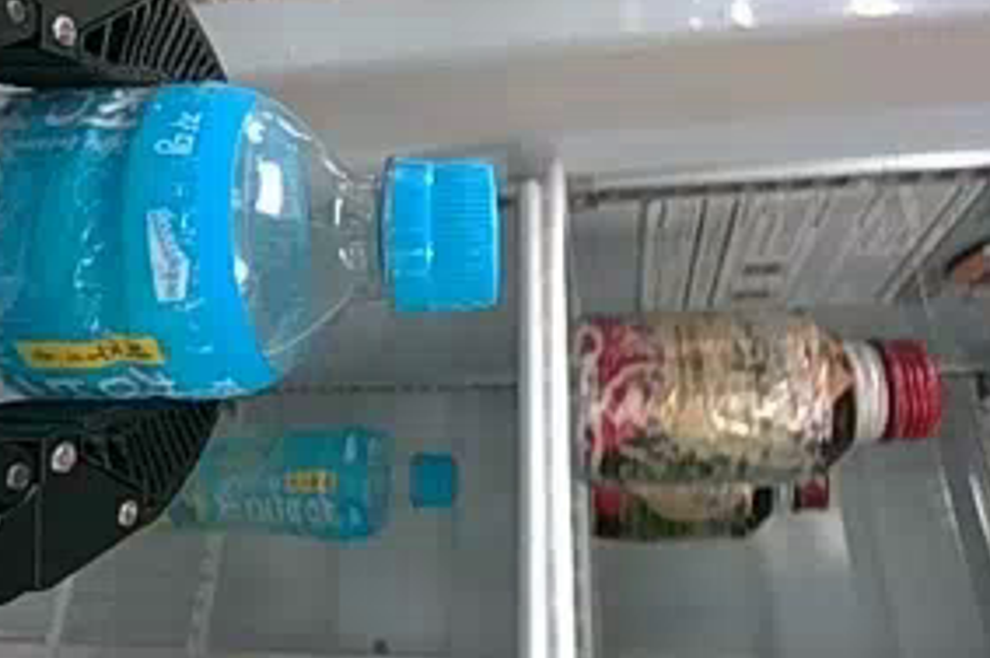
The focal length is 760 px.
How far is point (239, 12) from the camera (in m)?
0.281
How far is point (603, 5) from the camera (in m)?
0.254
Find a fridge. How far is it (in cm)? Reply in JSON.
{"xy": [778, 117], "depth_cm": 28.1}
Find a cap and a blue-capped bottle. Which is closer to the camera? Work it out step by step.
Cap: pixel (442, 222), depth ≈ 15.8 cm
Blue-capped bottle: pixel (117, 243), depth ≈ 13.4 cm
Compare the depths: 13.4 < 15.8
Closer: blue-capped bottle
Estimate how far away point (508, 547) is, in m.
0.565
